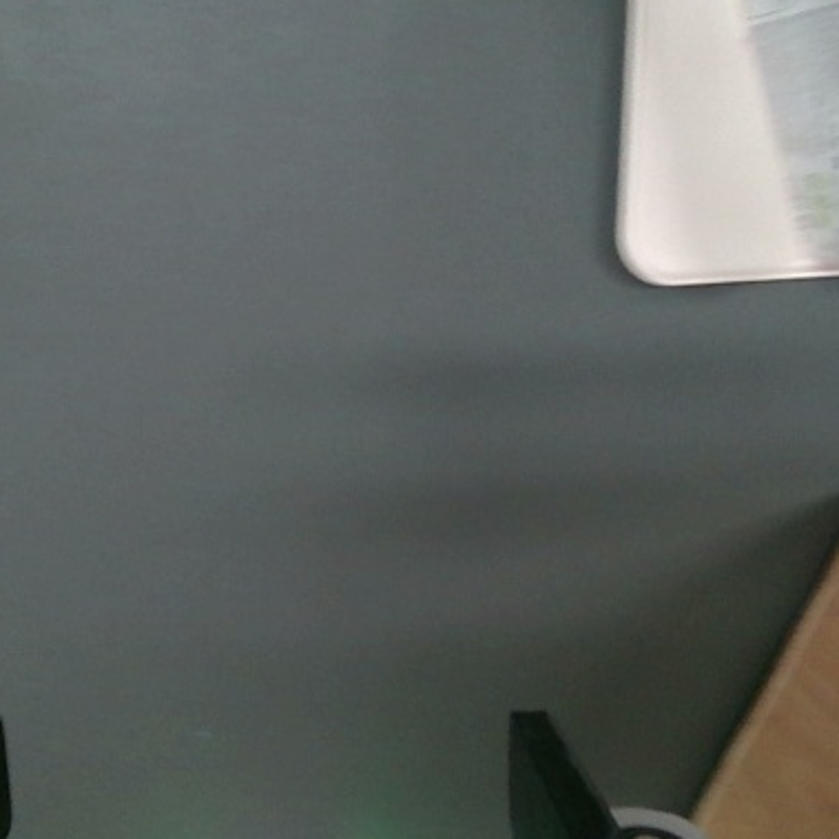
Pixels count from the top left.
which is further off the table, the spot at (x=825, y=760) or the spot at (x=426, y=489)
spot at (x=825, y=760)
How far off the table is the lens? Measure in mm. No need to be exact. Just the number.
534
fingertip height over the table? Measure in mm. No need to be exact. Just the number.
396
